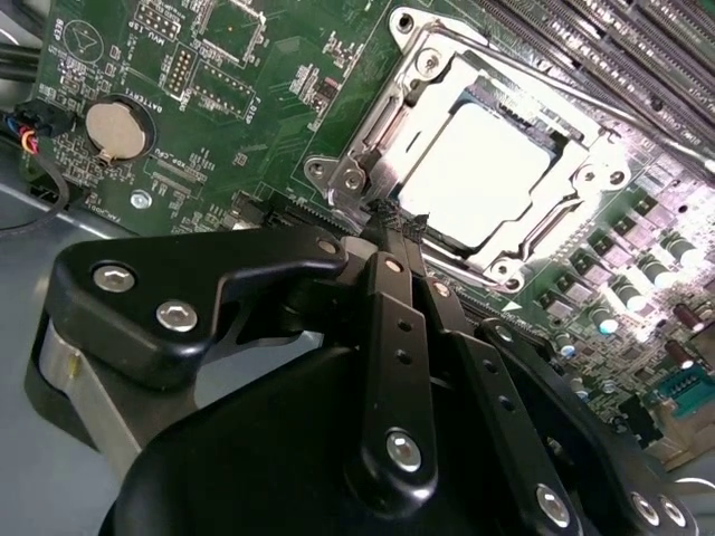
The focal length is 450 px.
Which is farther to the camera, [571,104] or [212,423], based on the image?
[571,104]

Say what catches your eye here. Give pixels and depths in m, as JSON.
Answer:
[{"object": "cover", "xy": [369, 134], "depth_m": 0.149}, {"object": "cpu", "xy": [476, 168], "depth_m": 0.151}]

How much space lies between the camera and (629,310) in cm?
19.2

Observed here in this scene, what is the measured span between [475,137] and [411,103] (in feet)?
0.08

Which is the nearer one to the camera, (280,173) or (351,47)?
(351,47)

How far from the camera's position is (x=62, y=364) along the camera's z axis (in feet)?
0.24

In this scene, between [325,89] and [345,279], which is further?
[325,89]

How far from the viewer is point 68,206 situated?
160mm

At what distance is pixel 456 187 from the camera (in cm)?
15.5

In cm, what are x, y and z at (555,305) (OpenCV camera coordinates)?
(8.3, 1.6, 18.3)

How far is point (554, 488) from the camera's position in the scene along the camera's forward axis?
0.07 m

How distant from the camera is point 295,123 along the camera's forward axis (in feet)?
0.50

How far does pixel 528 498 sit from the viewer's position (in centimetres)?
6.3

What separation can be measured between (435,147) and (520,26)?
4.3 centimetres

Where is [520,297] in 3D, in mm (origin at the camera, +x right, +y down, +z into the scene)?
(71, 14, 190)

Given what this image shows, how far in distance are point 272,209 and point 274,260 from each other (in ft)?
0.22

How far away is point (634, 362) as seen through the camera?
20.9cm

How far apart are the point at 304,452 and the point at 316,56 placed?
0.12 m
